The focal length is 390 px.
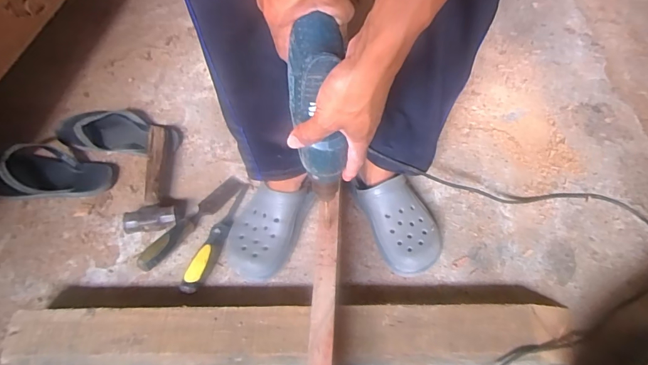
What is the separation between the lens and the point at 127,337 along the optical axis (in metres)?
0.599

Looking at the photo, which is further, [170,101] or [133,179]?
[170,101]

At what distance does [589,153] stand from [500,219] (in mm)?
301

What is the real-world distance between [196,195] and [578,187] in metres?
0.789

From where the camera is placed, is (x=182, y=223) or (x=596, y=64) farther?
(x=596, y=64)

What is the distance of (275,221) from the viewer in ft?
2.237

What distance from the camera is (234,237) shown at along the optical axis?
698 mm

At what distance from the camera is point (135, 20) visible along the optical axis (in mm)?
1162

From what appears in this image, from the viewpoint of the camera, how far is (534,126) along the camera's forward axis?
897mm

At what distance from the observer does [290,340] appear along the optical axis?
0.595 m

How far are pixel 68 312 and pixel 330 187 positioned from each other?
45.8 cm

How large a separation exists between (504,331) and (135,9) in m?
1.243

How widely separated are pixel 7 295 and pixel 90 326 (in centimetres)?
20.5

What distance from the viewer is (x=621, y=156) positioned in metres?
0.842

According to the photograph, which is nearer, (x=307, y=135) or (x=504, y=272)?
(x=307, y=135)

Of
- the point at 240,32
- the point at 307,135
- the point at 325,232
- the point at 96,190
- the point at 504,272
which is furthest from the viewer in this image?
the point at 96,190

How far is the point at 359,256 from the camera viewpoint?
71.7 cm

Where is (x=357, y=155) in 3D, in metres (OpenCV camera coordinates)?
(0.036, -0.027, 0.409)

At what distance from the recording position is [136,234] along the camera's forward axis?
2.461 ft

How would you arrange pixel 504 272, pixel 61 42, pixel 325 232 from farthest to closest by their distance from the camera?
1. pixel 61 42
2. pixel 504 272
3. pixel 325 232

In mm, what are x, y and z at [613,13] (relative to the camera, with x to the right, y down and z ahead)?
(958, -558, 1258)

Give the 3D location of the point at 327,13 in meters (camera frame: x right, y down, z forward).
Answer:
(0.005, -0.153, 0.366)

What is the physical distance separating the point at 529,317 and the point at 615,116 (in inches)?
24.59
